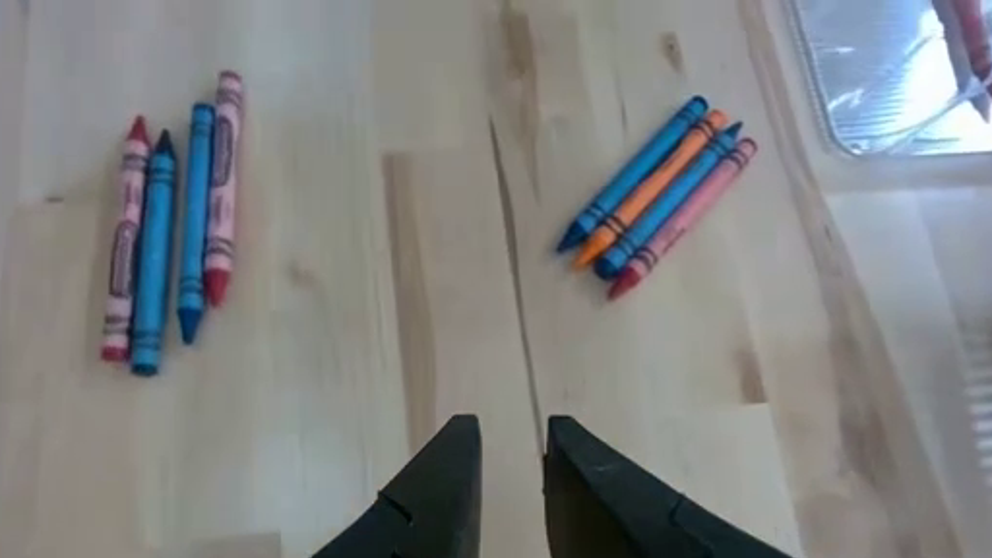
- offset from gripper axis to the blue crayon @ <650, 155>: Right: 0.062 meters, then up: 0.039 meters.
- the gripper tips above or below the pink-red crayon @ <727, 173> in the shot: Below.
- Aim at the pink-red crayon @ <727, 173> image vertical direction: Up.
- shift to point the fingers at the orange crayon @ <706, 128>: Right: 0.087 meters, then up: 0.049 meters.
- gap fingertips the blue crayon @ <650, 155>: 0.177 meters.
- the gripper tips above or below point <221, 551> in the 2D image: Above.
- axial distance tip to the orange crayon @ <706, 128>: 0.172 meters.
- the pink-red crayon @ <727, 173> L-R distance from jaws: Right: 0.093 meters.
